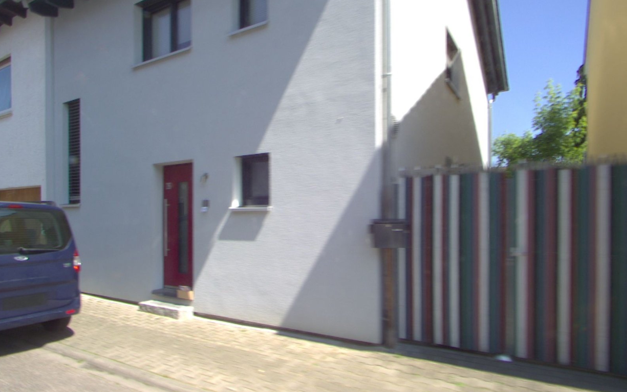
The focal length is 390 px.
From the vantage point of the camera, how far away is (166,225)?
6.59m

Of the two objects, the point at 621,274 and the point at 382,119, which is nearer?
the point at 621,274

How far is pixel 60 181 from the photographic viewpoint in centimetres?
826

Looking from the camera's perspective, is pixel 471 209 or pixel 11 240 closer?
pixel 471 209

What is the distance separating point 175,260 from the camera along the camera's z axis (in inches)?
259

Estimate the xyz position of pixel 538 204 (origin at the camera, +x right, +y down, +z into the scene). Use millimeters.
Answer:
(2258, 86, 3901)

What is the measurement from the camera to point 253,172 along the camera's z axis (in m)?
5.97

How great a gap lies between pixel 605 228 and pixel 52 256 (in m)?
6.00

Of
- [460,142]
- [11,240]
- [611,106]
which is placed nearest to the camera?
[11,240]

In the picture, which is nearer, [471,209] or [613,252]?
[613,252]

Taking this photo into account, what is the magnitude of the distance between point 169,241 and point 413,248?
4263 mm

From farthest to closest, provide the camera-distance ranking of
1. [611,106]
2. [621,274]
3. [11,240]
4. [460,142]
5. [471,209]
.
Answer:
[460,142], [611,106], [11,240], [471,209], [621,274]

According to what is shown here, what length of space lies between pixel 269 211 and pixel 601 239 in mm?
3735

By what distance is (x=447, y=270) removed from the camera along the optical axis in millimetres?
4338

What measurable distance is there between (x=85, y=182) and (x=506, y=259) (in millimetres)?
7627

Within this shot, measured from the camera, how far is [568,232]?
3.79 meters

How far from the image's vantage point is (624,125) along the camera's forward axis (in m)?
5.92

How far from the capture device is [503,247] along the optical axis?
4035mm

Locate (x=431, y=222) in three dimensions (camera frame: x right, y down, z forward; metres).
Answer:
(1.36, 0.29, 4.45)

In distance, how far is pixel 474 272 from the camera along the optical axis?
4.19m

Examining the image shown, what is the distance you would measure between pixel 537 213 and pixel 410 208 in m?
1.31

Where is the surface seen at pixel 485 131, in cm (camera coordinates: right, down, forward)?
(542, -194, 1231)

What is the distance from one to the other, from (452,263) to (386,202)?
98 cm
